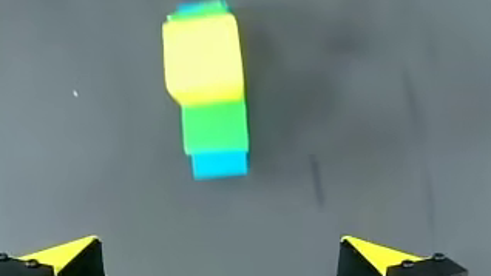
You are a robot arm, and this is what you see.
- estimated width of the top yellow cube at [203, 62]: 3.1 centimetres.
